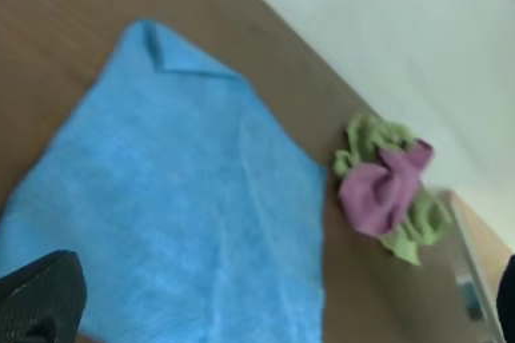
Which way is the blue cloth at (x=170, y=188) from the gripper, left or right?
Left
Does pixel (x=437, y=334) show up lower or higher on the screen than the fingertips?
Lower
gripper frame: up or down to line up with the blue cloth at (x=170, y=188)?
Down
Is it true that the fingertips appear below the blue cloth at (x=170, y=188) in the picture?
Yes
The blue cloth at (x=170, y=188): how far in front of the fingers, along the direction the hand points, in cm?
20.3 cm
